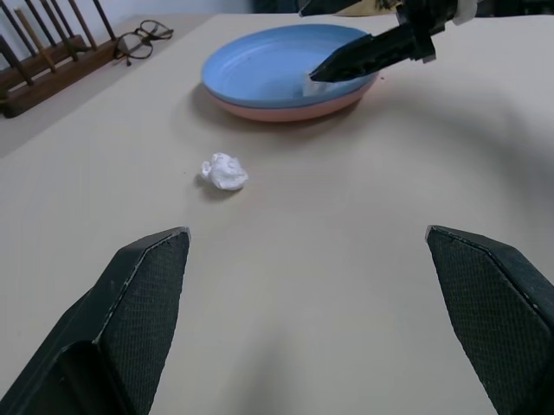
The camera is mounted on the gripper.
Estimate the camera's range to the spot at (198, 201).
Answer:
That's 10.6 inches.
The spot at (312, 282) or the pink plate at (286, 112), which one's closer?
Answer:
The closer one is the spot at (312, 282).
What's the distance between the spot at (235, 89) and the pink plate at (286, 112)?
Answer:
Estimated: 3.8 inches.
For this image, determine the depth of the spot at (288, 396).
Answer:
Looks like 6.3 inches.
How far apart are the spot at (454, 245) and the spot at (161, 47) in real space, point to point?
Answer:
Roughly 22.6 inches.
